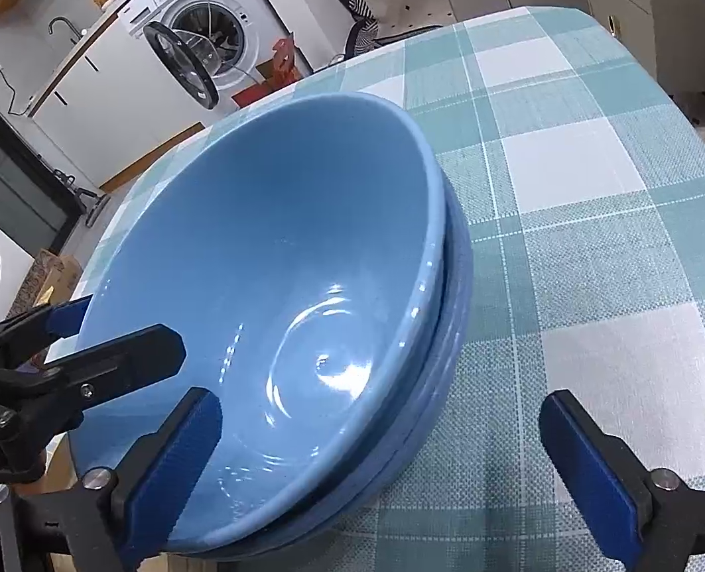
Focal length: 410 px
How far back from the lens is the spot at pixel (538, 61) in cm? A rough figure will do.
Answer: Approx. 28 centimetres.
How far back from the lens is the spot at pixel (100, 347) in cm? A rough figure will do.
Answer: Approx. 12 centimetres.
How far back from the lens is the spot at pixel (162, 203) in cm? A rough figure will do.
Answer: Approx. 18 centimetres.
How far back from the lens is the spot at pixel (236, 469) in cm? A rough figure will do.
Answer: Approx. 14 centimetres.
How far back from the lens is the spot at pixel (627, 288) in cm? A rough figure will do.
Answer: Approx. 15 centimetres.
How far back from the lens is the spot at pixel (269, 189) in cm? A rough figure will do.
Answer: Approx. 18 centimetres.
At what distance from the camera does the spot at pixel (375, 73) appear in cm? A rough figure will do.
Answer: Approx. 39 centimetres.
